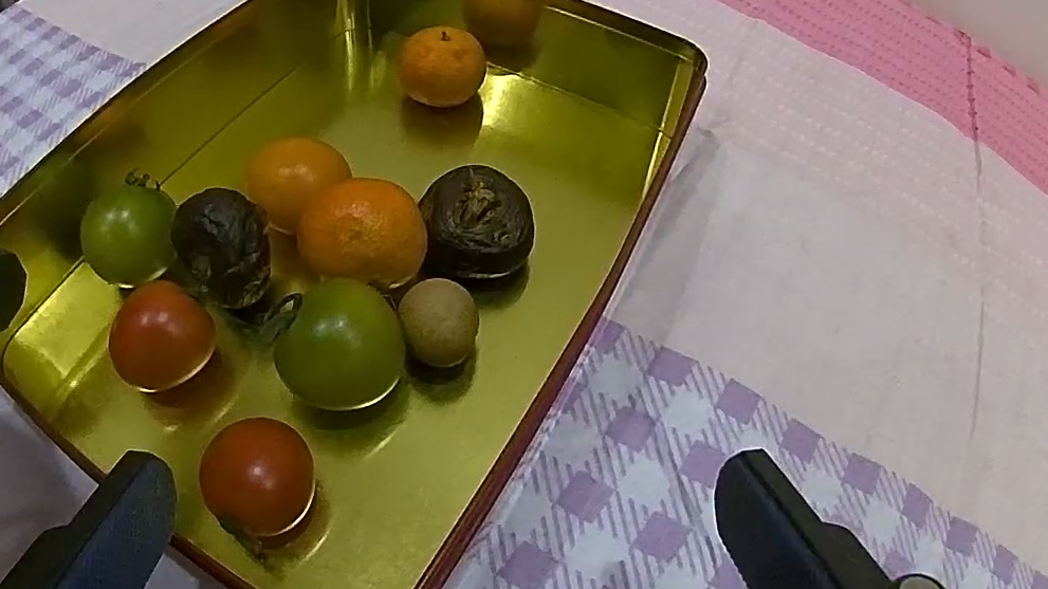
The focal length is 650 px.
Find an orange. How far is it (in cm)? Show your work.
Pixel: (359, 228)
Edge pixels: (300, 219), (426, 239)
Apparent size = sqrt((426 - 300)**2 + (239 - 219)**2) = 128 px
Actual size ~ 3.8 cm
Depth = focal length * actual size / apparent size = 650 * 3.8 / 128 = 19.3 cm
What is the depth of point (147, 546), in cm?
8.8
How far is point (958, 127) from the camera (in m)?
0.291
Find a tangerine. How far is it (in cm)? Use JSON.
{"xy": [289, 171], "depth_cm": 20.8}
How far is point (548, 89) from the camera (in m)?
0.282
